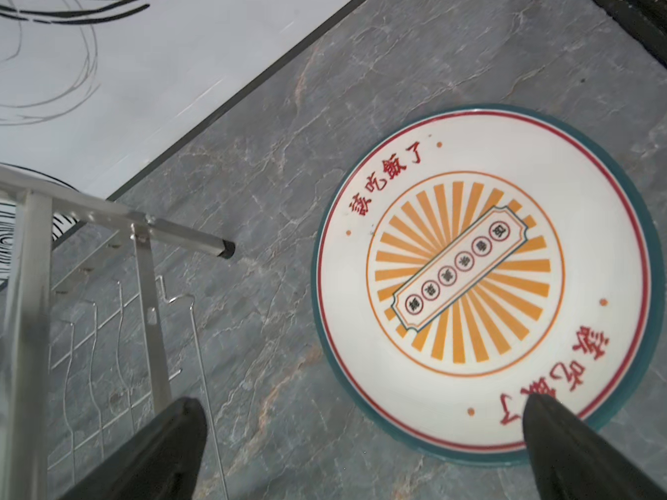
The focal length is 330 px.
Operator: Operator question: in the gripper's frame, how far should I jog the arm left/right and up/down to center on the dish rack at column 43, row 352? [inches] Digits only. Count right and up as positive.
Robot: (-5.4, -1.0)
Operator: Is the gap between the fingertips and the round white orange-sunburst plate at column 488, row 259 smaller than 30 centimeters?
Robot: yes
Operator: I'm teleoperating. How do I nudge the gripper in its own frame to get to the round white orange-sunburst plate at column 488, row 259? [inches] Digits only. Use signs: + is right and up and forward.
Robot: (3.2, -1.1, 4.5)
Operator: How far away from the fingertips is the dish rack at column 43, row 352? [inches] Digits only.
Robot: 5.7
